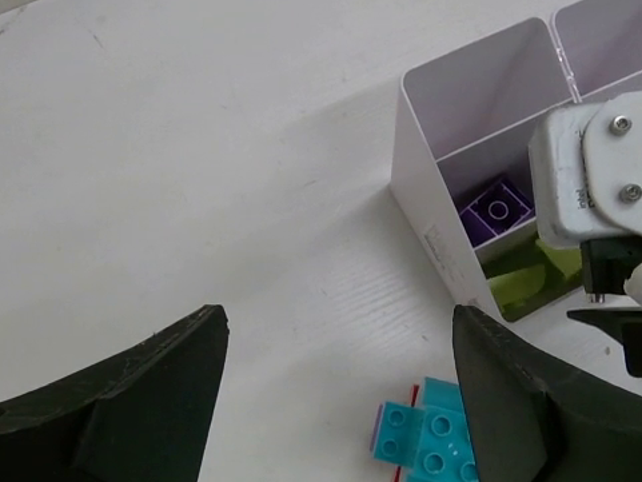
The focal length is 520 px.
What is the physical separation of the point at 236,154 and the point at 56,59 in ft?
0.599

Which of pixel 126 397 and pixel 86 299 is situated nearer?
pixel 126 397

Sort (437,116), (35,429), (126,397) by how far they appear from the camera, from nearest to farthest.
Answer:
(35,429) → (126,397) → (437,116)

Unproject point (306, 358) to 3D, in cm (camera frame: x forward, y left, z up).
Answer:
(36.9, 1.0, -8.3)

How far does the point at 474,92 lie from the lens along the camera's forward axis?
33.6cm

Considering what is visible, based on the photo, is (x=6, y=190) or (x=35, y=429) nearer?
(x=35, y=429)

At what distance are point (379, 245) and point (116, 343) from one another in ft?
0.666

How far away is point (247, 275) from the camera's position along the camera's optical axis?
1.281 feet

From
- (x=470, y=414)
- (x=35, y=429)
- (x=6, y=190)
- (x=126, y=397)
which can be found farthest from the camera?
(x=6, y=190)

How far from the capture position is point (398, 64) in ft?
1.457

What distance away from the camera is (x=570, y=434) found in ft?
0.212

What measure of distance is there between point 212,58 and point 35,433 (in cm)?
43.2

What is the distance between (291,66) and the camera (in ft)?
1.472

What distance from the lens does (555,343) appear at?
0.362 m

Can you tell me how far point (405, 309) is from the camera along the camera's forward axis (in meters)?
0.376

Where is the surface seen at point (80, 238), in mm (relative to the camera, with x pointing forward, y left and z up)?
(407, 181, 2)

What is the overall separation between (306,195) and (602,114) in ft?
0.927

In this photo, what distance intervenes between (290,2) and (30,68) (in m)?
0.228

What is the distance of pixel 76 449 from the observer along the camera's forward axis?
0.073m

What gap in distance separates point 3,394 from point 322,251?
0.244 metres

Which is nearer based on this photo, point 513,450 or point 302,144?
point 513,450

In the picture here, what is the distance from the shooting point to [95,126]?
0.438 m

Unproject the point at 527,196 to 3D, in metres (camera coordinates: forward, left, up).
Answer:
(0.382, -0.155, 0.033)
